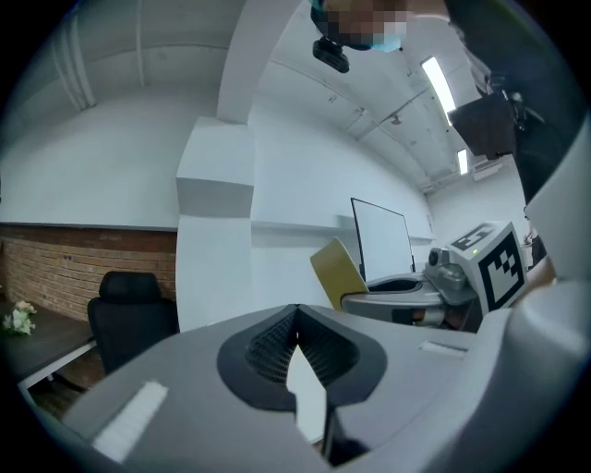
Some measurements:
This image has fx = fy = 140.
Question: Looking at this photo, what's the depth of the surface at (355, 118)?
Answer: 4.9 ft.

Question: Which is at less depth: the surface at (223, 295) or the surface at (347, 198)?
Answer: It looks like the surface at (223, 295) is nearer.

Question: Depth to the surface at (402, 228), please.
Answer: The depth is 5.1 ft.

